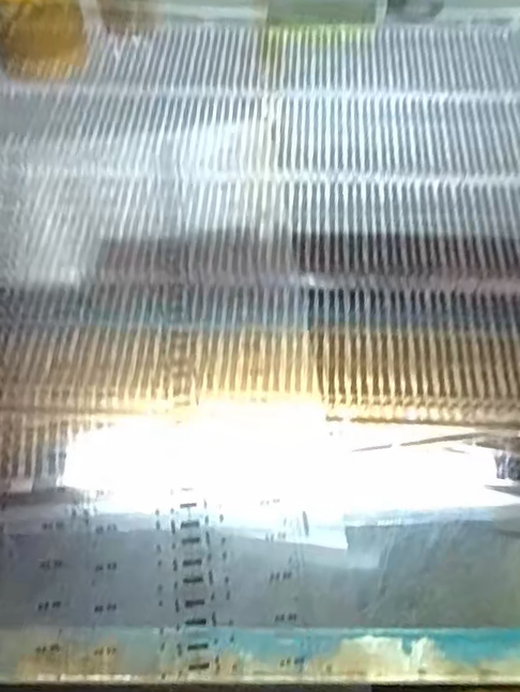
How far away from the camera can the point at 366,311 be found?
14.93 inches

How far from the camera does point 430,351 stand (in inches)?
14.22

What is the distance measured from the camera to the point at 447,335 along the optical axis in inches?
14.47

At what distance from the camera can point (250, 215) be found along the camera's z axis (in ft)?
1.412

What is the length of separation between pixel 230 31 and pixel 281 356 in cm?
45.7

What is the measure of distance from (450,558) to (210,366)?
0.156m

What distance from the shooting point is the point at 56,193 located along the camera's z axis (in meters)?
0.448

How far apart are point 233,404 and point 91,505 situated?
86 millimetres

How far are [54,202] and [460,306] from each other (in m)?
0.260

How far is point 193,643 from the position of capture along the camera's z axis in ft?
0.892

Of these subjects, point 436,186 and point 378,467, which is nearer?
point 378,467

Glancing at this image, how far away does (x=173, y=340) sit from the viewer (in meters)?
0.370

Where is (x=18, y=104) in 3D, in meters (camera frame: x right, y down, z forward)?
(-0.219, -0.217, 0.648)

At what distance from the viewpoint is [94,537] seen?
11.90 inches

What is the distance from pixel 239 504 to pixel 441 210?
0.237 meters

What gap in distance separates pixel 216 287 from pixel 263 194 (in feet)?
0.278

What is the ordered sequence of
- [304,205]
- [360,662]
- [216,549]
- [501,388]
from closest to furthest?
[360,662], [216,549], [501,388], [304,205]

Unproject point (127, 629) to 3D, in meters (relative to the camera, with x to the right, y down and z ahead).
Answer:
(-0.056, 0.121, 0.277)

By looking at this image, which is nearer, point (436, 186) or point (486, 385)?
point (486, 385)

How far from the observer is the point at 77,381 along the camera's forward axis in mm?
358

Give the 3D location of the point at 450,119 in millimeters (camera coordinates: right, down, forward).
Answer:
(137, -159, 494)

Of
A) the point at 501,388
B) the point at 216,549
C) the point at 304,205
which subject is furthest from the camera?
the point at 304,205

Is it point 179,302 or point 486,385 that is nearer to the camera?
point 486,385
